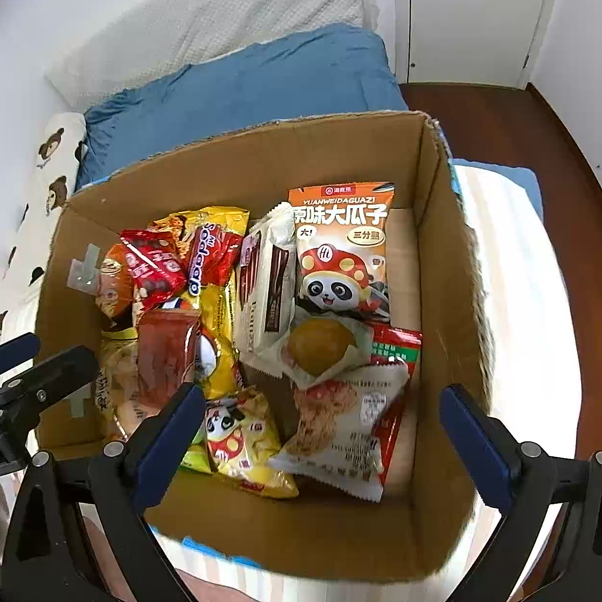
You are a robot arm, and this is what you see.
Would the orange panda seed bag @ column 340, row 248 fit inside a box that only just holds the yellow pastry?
no

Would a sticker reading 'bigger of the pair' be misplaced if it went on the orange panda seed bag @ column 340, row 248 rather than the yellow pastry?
no

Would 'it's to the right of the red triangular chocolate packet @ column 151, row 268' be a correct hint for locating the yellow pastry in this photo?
yes

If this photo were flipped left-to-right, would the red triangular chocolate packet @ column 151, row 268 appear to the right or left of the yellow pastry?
right

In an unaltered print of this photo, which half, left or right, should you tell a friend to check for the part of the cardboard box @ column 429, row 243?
right

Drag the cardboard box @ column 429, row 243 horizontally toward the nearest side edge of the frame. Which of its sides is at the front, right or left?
right

